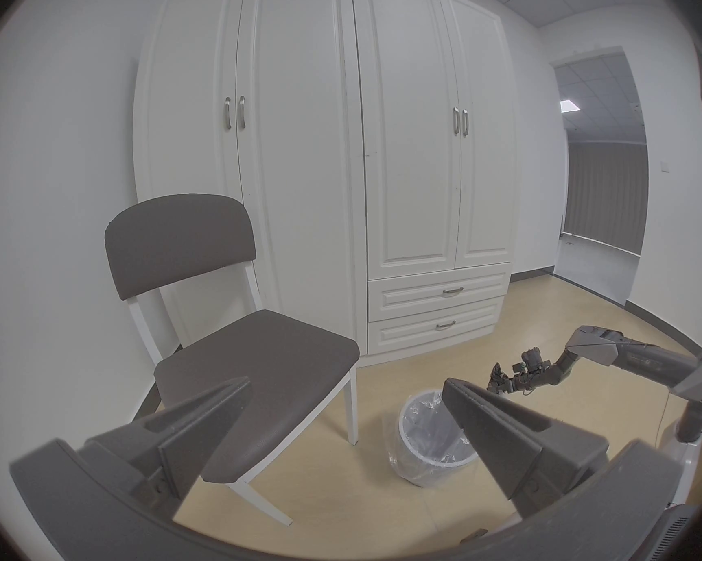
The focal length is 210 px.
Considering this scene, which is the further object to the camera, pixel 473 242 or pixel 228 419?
pixel 473 242

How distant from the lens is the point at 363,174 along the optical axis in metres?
0.651

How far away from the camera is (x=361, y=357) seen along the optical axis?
3.057 feet

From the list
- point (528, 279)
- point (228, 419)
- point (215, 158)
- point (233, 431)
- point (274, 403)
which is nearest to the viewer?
point (228, 419)

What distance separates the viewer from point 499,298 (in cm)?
101.0

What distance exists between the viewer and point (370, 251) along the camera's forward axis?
0.753 m

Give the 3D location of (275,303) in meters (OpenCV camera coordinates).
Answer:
(-0.278, 0.083, 0.745)

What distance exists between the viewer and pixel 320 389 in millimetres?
347

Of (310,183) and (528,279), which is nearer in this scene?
(310,183)

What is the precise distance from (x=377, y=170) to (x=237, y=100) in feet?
1.684

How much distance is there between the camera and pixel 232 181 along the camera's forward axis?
1.858 feet

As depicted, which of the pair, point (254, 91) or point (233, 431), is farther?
point (254, 91)

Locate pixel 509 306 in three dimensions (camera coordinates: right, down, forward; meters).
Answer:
(1.212, 0.199, 1.383)

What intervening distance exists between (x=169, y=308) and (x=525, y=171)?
2.526m

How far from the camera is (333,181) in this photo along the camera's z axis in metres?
0.639

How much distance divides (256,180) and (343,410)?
0.878 m

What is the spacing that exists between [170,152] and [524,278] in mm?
2746

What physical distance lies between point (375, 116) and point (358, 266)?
526 millimetres

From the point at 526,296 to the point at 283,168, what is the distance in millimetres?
1991

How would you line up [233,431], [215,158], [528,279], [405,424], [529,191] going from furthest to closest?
[528,279] → [529,191] → [215,158] → [405,424] → [233,431]

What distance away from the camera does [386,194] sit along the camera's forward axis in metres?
0.692

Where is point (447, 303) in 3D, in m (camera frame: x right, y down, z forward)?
(0.441, 0.103, 0.918)

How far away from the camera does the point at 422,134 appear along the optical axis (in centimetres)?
63.8
